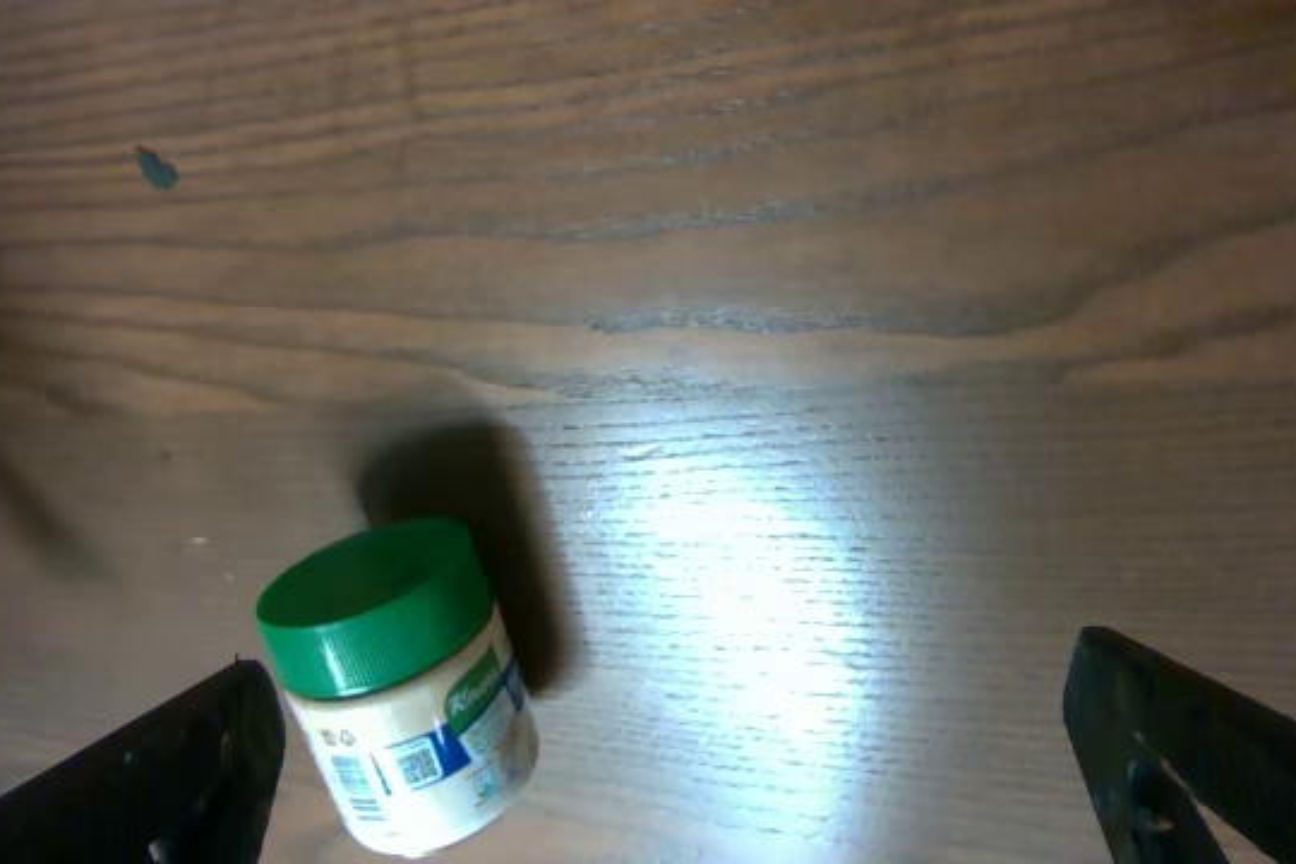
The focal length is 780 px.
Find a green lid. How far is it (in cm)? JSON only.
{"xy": [380, 603], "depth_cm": 21.1}
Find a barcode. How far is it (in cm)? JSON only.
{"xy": [349, 766], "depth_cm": 21.8}
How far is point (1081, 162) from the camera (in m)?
0.179
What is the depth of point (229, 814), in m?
0.085
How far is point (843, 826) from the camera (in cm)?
26.8
